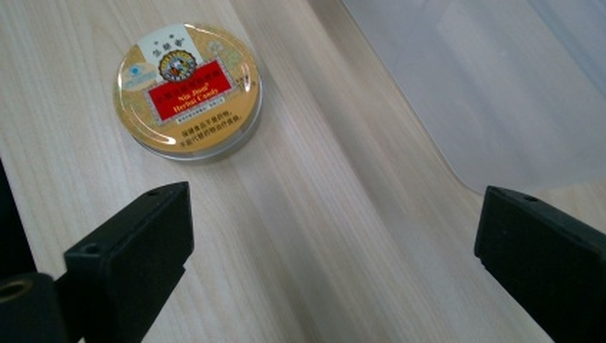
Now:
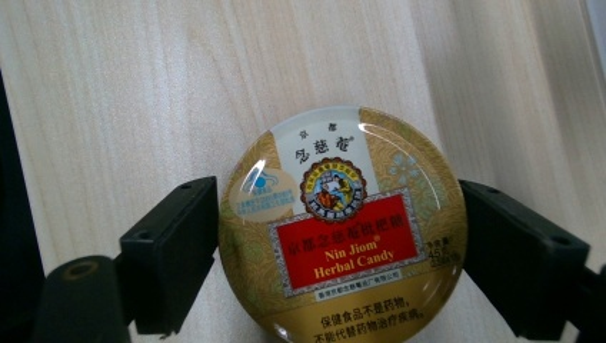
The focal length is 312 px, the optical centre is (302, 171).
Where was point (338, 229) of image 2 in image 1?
[183, 84]
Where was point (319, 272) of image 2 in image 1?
[176, 108]
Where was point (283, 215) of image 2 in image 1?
[151, 84]
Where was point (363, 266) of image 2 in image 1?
[201, 100]
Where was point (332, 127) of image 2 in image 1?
[171, 36]
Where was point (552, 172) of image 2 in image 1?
[326, 51]
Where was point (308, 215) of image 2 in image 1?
[165, 81]
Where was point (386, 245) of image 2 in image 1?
[212, 86]
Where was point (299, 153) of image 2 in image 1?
[155, 52]
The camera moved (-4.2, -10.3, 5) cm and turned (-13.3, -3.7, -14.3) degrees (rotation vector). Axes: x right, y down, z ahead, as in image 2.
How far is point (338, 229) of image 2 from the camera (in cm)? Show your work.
Match in image 1: (183, 84)
Lens distortion: small
Without the rotation = (183, 84) rotated by (13.3, 3.7, 14.3) degrees = (230, -25)
Shift in y = -25 - 229 = -254 px
Pixels from centre = -25 - 171 = -196 px
Depth = (focal length * move down - pixels from centre * move ahead) / shift = (312 * (-10.3) - (-196) * 5) / (-254) = (-3213.6 - (-980)) / (-254) = -2233.6 / (-254) = 8.8 cm
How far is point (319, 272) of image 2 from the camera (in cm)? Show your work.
Match in image 1: (176, 108)
Lens distortion: small
Without the rotation = (176, 108) rotated by (13.3, 3.7, 14.3) degrees = (219, 1)
Shift in y = 1 - 272 = -271 px
Pixels from centre = 1 - 171 = -170 px
Depth = (focal length * move down - pixels from centre * move ahead) / shift = (312 * (-10.3) - (-170) * 5) / (-271) = (-3213.6 - (-850)) / (-271) = -2363.6 / (-271) = 8.7 cm
